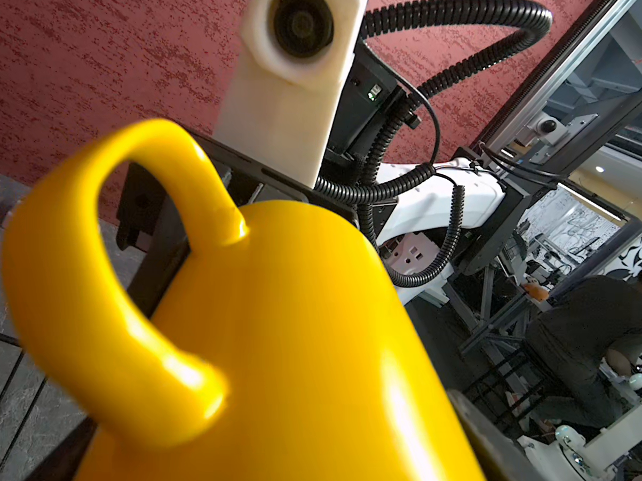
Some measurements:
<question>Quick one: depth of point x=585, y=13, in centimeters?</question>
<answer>Around 68.4 centimeters.</answer>
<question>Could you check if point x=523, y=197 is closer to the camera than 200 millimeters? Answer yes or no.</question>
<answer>no</answer>
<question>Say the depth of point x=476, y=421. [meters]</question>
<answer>It's 0.090 meters away.</answer>
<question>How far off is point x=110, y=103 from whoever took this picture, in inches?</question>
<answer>The camera is 22.2 inches from point x=110, y=103.</answer>
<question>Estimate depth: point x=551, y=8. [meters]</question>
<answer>It's about 0.665 meters away.</answer>
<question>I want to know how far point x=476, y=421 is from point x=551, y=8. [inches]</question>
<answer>Around 31.8 inches, point to point.</answer>
